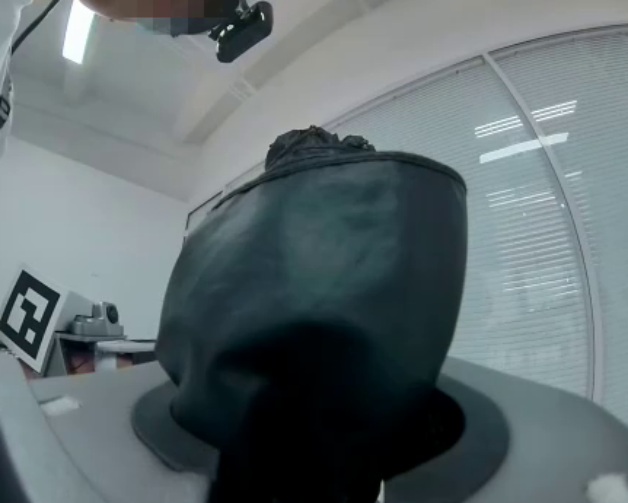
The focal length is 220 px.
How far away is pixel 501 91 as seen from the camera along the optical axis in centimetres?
71.3

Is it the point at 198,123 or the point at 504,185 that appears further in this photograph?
the point at 198,123

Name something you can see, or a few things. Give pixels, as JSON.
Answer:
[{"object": "umbrella", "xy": [319, 302]}]

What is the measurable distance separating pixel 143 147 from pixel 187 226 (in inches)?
50.59

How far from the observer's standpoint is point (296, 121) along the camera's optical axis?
161.0 centimetres

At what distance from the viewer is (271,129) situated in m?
1.822

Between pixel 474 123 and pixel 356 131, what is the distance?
684 millimetres

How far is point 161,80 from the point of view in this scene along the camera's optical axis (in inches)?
71.83

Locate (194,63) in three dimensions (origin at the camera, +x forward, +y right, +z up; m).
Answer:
(1.703, -1.274, 1.946)

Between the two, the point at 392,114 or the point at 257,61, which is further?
the point at 257,61

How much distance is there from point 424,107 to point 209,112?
265.0 cm

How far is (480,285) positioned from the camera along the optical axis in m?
0.725

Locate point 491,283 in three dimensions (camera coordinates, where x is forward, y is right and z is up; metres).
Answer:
(0.697, 0.676, -0.129)

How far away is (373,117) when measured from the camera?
118.7 centimetres

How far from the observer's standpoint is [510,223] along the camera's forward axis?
0.677 m

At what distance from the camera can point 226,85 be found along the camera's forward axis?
203.0 centimetres

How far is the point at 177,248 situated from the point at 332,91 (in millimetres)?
2586

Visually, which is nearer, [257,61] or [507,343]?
[507,343]
